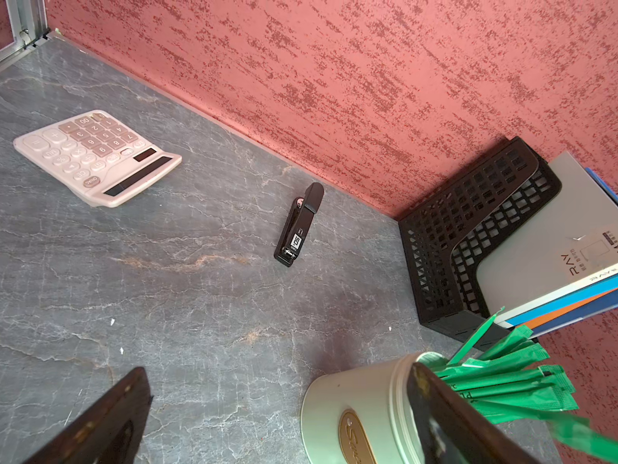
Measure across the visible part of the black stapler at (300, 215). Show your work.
Actual size ≈ 14.9 cm
Edge pixels: (281, 263), (315, 182)
Size in the image = sqrt((315 - 281)^2 + (263 - 182)^2) = 88 px
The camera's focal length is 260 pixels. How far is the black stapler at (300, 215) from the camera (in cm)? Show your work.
Depth = focal length * actual size / size in the image = 260 * 14.9 / 88 = 44.0 cm
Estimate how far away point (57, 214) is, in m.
0.29
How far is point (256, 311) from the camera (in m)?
0.35
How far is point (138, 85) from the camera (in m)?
0.44
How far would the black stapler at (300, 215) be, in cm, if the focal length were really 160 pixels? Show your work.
Depth = focal length * actual size / size in the image = 160 * 14.9 / 88 = 27.1 cm
